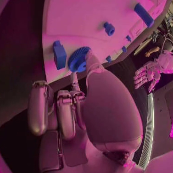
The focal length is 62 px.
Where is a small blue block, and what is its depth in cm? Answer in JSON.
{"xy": [59, 54], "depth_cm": 6.1}
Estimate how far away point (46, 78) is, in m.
0.117
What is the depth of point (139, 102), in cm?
138.6
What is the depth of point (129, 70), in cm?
158.4
